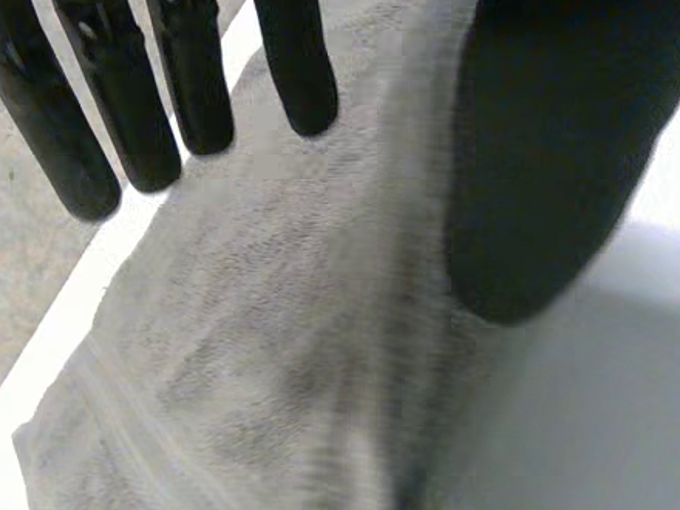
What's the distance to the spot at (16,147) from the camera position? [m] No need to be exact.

roughly 0.56 metres

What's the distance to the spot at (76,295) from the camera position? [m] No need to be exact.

roughly 0.56 metres

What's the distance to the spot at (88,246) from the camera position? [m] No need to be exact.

roughly 0.60 metres

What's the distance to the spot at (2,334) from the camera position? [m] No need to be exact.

roughly 0.58 metres

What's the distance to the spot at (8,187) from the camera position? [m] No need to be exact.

roughly 0.56 metres

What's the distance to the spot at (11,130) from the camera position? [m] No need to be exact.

roughly 0.56 metres

